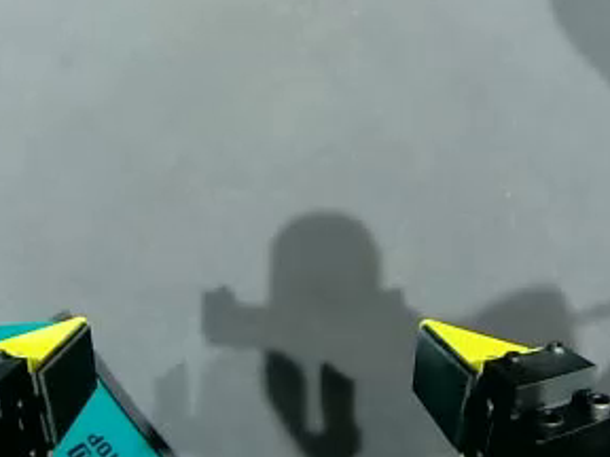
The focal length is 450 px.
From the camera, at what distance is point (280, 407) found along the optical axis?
281 millimetres

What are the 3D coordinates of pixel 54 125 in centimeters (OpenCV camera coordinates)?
(-19.3, -7.4, 29.9)

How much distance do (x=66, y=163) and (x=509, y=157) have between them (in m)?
0.33

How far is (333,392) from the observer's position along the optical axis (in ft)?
0.93

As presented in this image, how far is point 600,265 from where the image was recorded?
30.0 centimetres

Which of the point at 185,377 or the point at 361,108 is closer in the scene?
the point at 185,377

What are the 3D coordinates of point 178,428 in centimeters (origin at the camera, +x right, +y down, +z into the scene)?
(-8.2, 13.9, 27.6)

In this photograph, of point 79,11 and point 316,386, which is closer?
point 316,386

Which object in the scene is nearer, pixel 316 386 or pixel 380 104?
pixel 316 386

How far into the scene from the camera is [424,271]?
0.30 metres

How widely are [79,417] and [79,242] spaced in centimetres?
12.8

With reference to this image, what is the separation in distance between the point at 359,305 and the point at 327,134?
0.12 meters

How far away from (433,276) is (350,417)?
0.11m

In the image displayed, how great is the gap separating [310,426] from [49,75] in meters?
0.33

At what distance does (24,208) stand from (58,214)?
0.03 meters

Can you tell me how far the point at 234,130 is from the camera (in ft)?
1.00

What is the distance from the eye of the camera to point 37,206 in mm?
291

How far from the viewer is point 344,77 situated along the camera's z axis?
0.31 meters

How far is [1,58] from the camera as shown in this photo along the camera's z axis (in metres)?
0.30

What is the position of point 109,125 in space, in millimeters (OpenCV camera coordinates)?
(-144, -73, 301)

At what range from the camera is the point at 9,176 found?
0.960ft
